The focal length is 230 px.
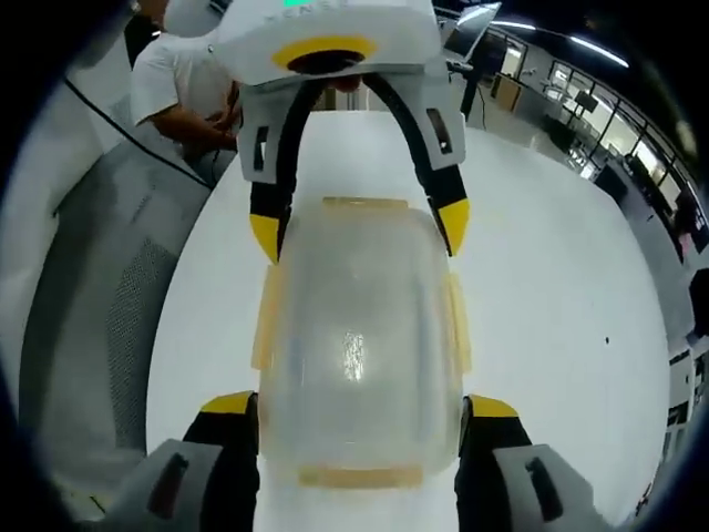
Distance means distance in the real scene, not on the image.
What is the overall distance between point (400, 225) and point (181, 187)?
30.8 centimetres

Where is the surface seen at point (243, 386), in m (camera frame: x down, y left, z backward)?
(0.089, 0.096, -0.168)

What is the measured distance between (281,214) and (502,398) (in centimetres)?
23.7

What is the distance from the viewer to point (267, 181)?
0.394 feet

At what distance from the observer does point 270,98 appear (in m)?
0.085

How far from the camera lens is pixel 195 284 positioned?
8.32 inches

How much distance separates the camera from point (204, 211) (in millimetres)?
262

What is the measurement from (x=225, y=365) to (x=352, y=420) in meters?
0.125

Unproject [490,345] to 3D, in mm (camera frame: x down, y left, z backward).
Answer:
(60, -128, -189)

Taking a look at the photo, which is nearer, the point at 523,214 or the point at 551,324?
the point at 551,324

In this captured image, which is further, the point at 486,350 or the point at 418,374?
the point at 486,350

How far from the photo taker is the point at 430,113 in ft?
0.289

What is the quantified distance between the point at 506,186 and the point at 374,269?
0.317m

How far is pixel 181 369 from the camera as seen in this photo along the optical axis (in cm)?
16.9

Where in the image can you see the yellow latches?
(266,317)

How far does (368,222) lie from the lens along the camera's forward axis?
0.166 metres

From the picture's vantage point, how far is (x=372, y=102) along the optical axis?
200.5 cm

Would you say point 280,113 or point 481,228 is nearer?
point 280,113
